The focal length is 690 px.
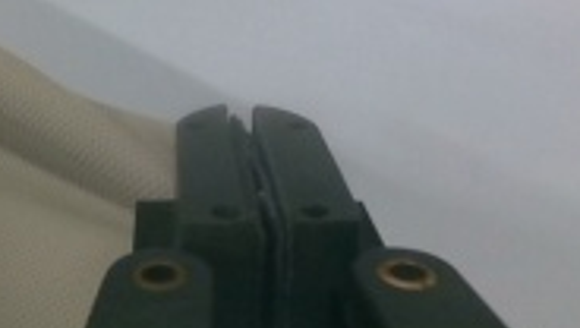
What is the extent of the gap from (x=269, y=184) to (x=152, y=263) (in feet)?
0.072

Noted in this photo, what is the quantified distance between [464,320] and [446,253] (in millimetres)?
103

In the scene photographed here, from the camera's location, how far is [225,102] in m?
0.200

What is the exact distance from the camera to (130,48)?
0.217 meters

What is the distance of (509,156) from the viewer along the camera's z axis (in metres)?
0.181

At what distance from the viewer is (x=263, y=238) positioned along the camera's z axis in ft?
0.264

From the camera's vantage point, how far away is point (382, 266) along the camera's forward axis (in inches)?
2.91

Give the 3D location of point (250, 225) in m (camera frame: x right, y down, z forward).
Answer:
(-0.005, 0.007, 0.078)

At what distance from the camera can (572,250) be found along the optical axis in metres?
0.166

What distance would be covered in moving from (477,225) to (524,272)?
1.5 cm

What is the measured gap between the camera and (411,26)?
208mm

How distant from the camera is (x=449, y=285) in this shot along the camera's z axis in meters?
0.071

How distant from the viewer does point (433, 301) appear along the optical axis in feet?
0.226

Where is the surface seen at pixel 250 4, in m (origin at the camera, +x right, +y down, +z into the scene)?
(-0.013, -0.052, 0.222)

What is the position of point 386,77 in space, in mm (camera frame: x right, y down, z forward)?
(26, -25, 199)

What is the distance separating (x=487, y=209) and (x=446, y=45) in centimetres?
5.4
